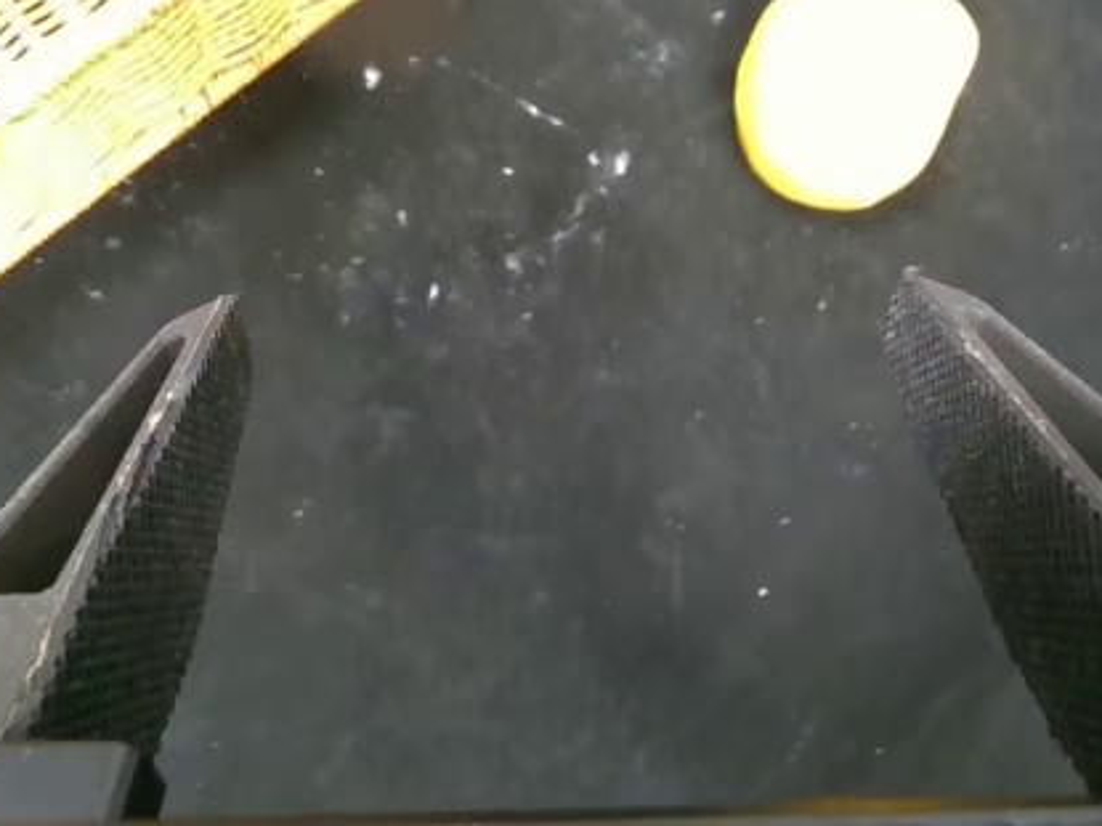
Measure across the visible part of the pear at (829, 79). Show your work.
Actual span ~ 6.6 cm
Opposite edges: (746, 42), (943, 130)
Span in pixels = sqrt((943 - 746)**2 + (130 - 42)**2) = 216 px
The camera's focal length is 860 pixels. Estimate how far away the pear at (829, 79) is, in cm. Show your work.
Distance = focal length * actual span / span in pixels = 860 * 6.6 / 216 = 26.3 cm
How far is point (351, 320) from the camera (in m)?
0.28
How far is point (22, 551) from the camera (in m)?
0.08
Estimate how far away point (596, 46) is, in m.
0.30
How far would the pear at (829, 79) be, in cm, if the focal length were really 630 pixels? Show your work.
Distance = focal length * actual span / span in pixels = 630 * 6.6 / 216 = 19.2 cm
